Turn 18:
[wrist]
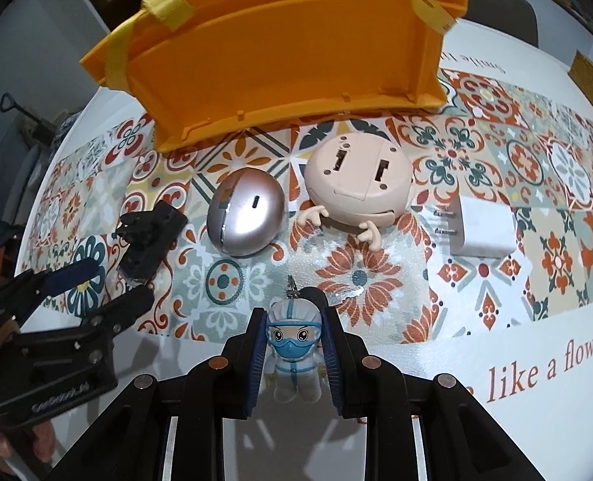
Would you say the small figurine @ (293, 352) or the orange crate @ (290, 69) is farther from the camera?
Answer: The orange crate
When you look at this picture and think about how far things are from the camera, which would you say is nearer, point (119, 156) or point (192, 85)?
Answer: Point (192, 85)
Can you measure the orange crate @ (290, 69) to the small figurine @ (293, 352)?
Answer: Roughly 0.194 m
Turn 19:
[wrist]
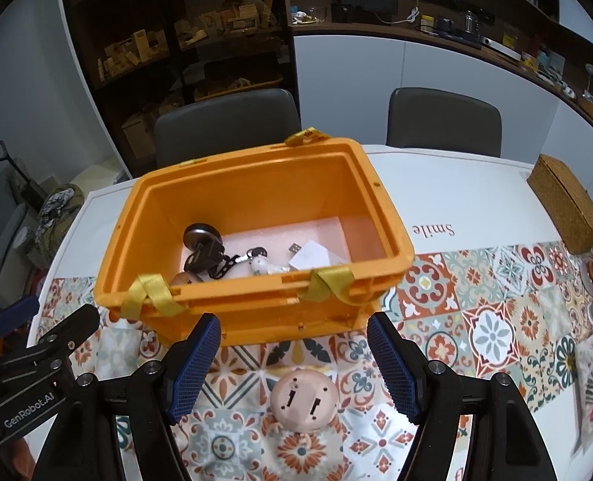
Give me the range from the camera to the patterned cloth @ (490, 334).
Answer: Roughly 0.260 m
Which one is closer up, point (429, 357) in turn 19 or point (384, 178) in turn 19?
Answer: Point (429, 357) in turn 19
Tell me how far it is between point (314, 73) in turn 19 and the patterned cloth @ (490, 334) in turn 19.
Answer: Roughly 0.869 m
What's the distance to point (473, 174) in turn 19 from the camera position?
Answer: Roughly 0.471 m
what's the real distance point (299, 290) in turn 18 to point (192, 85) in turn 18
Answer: Roughly 0.180 m
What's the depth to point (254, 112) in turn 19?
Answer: Roughly 0.545 m
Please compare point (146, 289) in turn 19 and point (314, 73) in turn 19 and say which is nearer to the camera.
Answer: Point (146, 289) in turn 19
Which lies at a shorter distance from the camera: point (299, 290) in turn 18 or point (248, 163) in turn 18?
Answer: Point (299, 290) in turn 18
